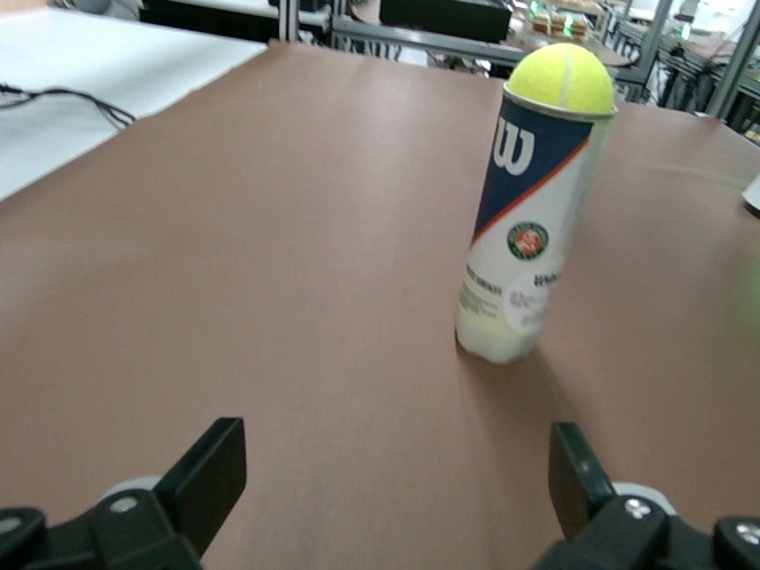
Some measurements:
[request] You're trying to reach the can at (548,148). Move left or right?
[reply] right
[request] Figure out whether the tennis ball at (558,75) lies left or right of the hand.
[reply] right
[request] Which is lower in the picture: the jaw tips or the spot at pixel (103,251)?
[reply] the jaw tips
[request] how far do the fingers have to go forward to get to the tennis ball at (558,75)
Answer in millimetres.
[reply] about 165mm
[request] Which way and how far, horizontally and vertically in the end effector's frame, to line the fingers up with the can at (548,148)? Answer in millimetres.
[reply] right: 84mm / up: 115mm
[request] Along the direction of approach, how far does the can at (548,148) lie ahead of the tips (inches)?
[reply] about 6.9in
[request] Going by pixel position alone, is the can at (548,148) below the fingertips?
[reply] no
